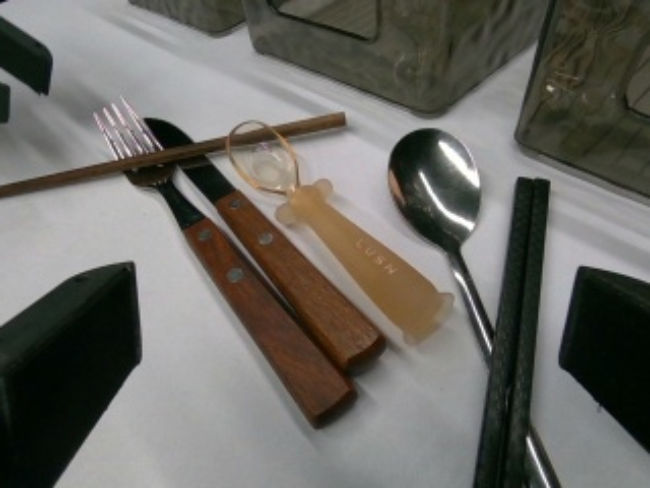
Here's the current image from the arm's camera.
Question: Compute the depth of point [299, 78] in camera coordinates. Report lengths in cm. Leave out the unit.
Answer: 26.3

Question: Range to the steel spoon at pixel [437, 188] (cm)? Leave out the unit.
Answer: 17.6

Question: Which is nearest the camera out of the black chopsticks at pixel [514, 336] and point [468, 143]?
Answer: black chopsticks at pixel [514, 336]

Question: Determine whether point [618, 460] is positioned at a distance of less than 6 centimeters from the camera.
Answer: no

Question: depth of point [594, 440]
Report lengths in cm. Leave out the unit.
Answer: 12.0

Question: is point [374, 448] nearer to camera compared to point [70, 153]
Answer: yes

